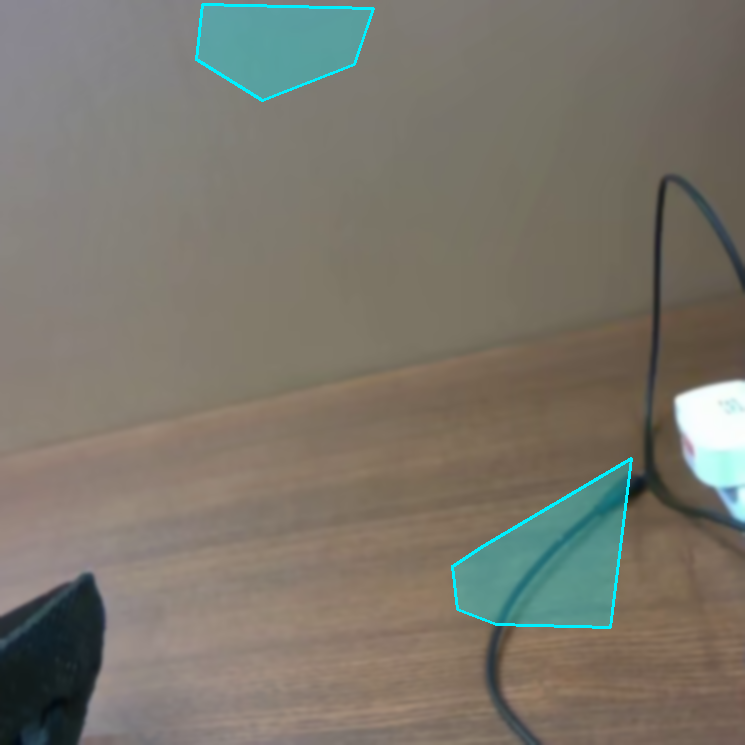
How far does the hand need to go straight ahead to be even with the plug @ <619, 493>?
25.5 cm.

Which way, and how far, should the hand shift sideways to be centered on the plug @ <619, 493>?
Right by 11.1 cm.

